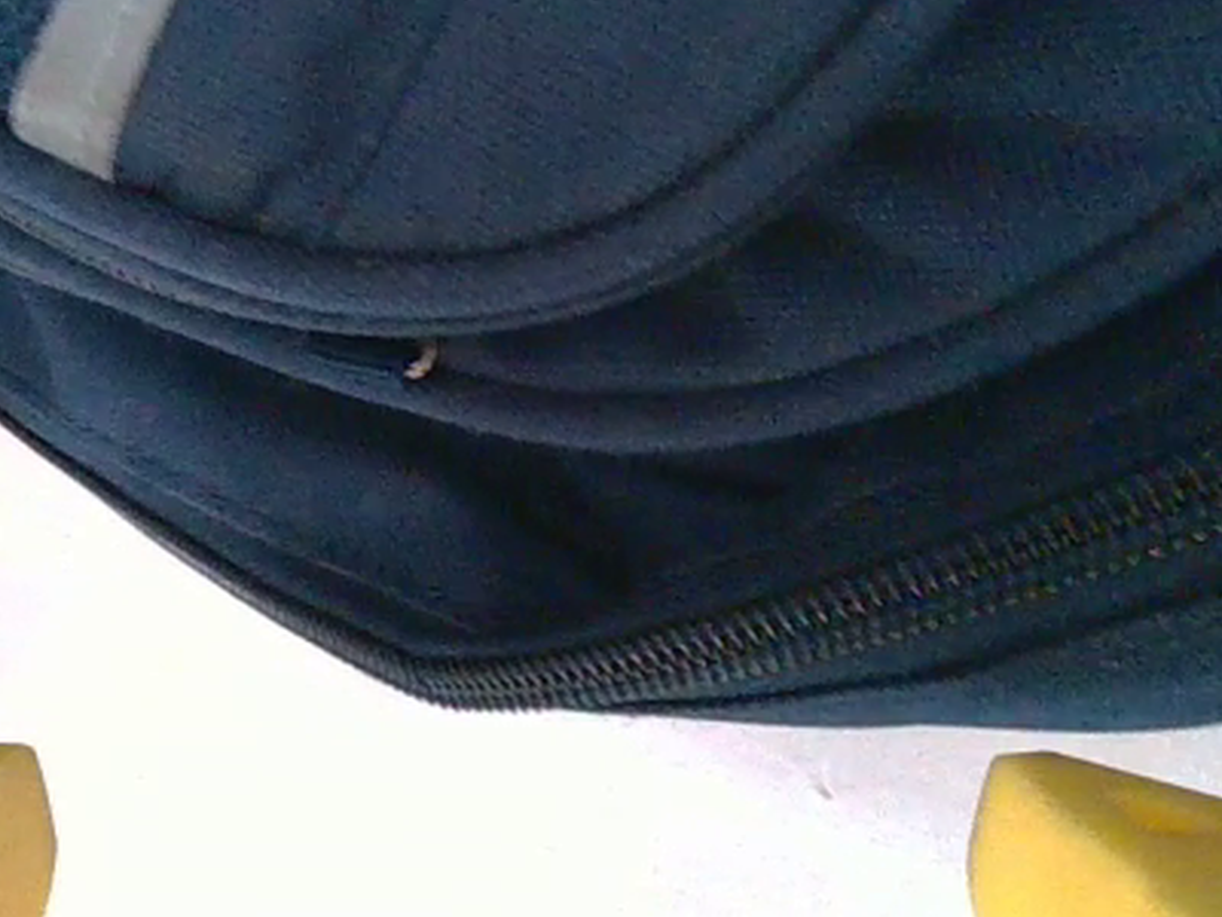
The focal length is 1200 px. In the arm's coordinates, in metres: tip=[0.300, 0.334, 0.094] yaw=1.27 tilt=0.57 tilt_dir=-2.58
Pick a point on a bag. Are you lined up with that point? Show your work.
Bag: at (756, 181)
Going straight down, the gripper lands at: (623, 703)
Error right in the picture ≈ 0.014 m
Error up in the picture ≈ 0.049 m
Picture right, in the arm's axes = (cos(yaw), sin(yaw)) = (cos(1.27), sin(1.27)) = (0.296, 0.955)
Picture up, in the arm's axes = (-sin(yaw), cos(yaw)) = (-0.955, 0.296)
Move = error right × picture right + error up × picture up = 0.014 × (0.296, 0.955) + 0.049 × (-0.955, 0.296) = (-0.043, 0.028) m
Target = tip + move = (0.300, 0.334) + (-0.043, 0.028) = (0.257, 0.362) m
Length of the move = √((-0.043)² + 0.028²) = 0.051 m
Lined up (within 0.02 m)? 0.051 ≥ 0.02, so no
